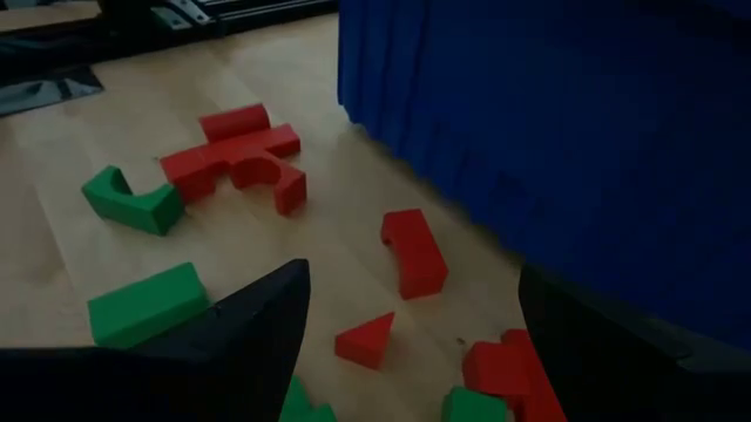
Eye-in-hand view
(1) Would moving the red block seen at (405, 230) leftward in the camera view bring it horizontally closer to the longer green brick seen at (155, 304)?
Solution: Yes.
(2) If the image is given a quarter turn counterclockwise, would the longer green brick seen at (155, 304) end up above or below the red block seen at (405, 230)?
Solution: Below.
